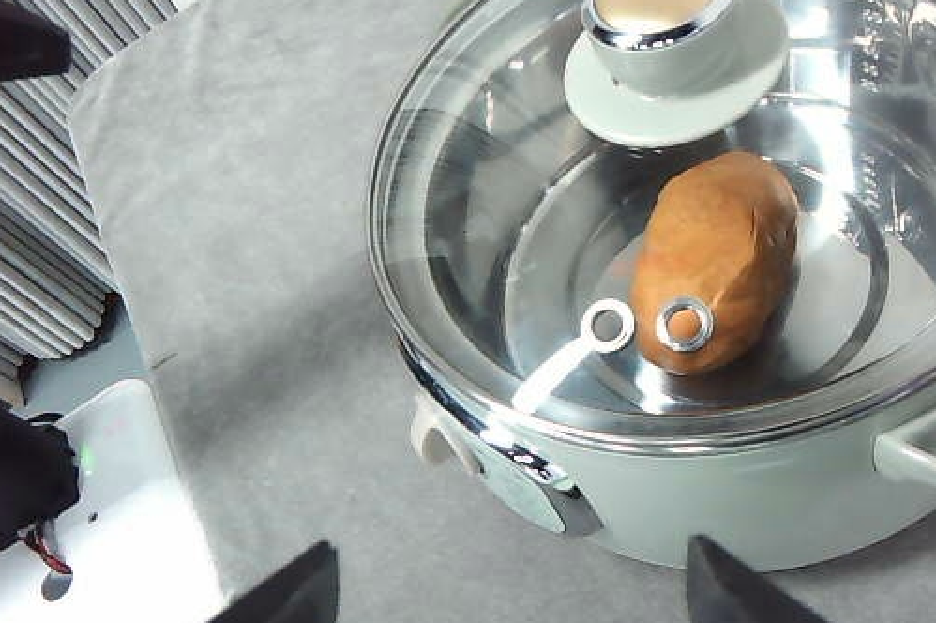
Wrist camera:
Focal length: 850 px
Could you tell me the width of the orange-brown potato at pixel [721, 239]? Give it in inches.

Roughly 2.2 inches.

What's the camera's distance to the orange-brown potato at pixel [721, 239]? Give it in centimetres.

About 30.6 centimetres from the camera.

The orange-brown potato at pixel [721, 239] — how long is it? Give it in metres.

About 0.089 metres.

